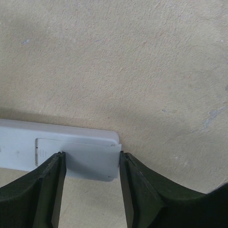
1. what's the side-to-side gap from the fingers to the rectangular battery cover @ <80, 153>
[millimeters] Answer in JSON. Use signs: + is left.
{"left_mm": 9}
